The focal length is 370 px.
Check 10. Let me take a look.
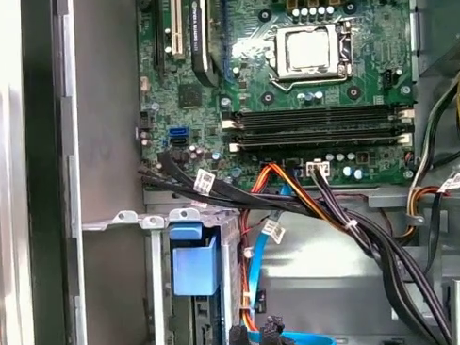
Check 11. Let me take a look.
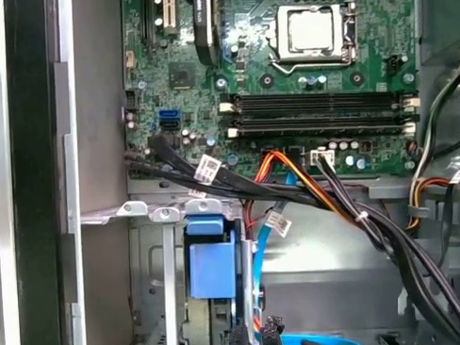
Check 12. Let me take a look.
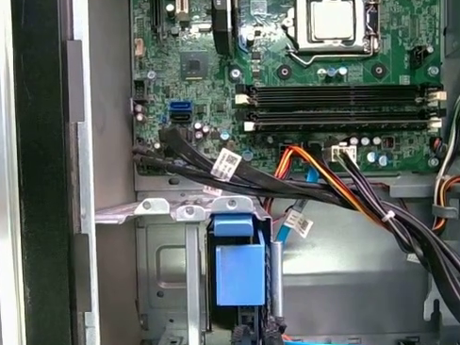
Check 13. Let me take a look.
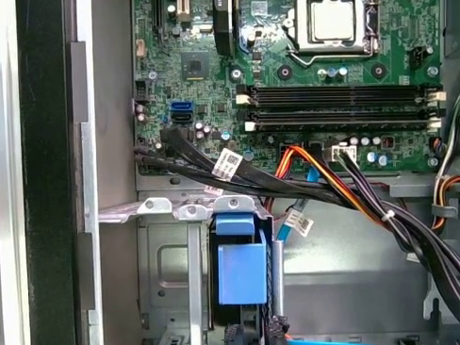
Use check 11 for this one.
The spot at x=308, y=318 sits 13.0 inches from the camera.
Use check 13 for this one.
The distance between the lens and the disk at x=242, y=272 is 6.3 inches.
